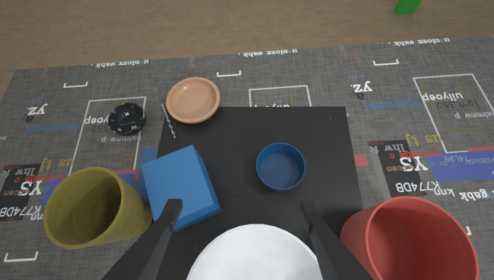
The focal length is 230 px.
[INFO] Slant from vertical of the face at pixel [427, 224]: 2°
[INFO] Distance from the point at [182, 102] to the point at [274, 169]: 18.2cm
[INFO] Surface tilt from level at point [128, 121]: 0°
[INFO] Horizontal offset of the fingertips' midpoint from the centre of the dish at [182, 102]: 20.1cm
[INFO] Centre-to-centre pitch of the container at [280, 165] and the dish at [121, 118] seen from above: 23.9cm
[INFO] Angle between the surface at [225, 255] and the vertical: 43°
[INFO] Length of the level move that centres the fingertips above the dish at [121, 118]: 23.6cm
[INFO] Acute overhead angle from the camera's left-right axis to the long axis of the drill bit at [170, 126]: 64°
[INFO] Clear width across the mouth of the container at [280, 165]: 6.0cm
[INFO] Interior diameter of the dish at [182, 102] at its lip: 7.4cm
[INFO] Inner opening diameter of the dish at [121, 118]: 5.2cm
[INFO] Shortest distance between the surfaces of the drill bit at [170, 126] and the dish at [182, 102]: 0.9cm
